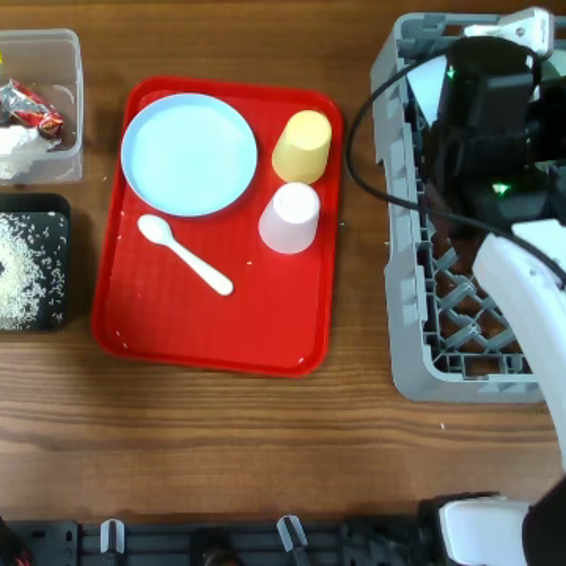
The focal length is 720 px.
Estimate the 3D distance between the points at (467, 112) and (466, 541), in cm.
37.3
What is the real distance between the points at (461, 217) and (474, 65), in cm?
11.4
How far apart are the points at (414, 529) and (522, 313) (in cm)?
31.4
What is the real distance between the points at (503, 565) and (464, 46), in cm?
41.2
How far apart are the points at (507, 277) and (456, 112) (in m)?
0.142
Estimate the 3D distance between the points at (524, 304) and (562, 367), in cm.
5.4
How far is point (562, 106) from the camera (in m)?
0.605
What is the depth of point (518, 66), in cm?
53.1
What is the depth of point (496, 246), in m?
0.512
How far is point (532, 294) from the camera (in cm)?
48.6
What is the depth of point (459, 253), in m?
0.564
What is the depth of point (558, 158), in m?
0.628
